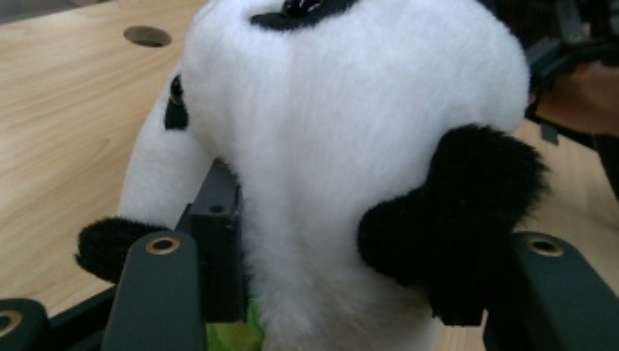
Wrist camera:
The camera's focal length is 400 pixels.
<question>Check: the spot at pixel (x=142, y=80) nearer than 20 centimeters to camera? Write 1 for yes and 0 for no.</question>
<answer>0</answer>
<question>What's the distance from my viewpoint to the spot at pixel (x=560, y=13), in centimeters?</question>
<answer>23.6 centimeters</answer>
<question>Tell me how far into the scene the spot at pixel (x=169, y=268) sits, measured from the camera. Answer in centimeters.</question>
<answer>6.7 centimeters</answer>
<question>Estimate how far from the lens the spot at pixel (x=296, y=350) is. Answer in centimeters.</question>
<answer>9.3 centimeters</answer>
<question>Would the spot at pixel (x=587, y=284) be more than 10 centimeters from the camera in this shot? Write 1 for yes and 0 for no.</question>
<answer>0</answer>
